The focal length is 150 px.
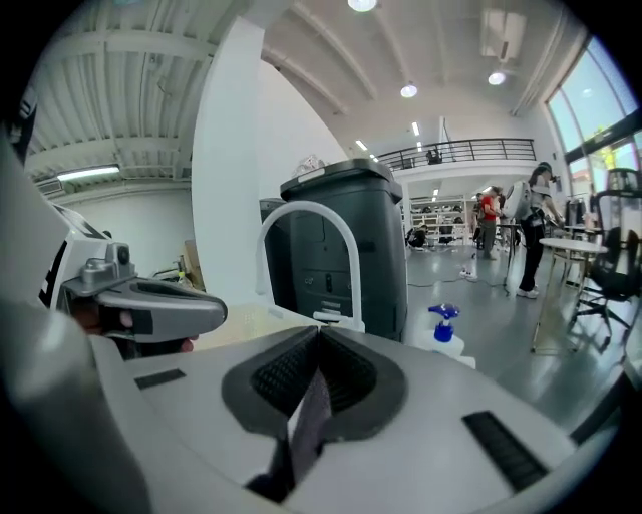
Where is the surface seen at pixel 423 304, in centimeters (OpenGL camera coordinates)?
(102.7, -51.5, -132.2)

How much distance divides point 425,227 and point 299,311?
5599 mm

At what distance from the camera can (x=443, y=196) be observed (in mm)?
4518

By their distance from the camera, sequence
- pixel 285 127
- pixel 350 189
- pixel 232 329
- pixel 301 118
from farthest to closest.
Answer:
pixel 301 118 > pixel 285 127 > pixel 350 189 > pixel 232 329

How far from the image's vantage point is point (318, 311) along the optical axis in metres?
0.72

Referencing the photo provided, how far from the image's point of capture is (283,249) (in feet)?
3.51

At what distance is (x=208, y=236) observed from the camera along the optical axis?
445mm

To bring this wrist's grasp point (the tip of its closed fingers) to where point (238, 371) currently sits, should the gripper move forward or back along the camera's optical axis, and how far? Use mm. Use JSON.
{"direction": "back", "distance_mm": 62}

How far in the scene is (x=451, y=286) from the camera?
1535 millimetres

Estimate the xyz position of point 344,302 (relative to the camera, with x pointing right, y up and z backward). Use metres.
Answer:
(0.096, -0.211, -0.633)

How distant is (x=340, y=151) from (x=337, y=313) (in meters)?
3.39

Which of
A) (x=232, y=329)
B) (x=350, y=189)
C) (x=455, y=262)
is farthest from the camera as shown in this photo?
(x=455, y=262)

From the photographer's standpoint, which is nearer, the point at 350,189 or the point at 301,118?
the point at 350,189

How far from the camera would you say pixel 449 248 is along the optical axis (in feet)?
12.15

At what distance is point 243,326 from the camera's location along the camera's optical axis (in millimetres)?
443

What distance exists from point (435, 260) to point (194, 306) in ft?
11.99

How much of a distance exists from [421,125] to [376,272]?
6.01 m

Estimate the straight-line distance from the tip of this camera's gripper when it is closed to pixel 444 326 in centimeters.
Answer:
22.1

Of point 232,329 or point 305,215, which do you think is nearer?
point 232,329

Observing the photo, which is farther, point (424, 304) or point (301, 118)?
point (301, 118)

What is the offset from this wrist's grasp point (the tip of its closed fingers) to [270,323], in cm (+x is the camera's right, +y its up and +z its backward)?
(-14.9, -15.7, -31.2)

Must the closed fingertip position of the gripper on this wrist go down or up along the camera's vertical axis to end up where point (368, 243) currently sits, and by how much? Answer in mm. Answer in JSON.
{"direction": "up", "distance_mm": 92}

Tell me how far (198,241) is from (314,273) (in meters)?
0.53

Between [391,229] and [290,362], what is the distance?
582mm

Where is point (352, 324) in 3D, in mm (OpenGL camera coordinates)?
(58, -136, -271)

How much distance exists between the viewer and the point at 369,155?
16.868ft

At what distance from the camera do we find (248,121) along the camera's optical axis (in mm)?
505
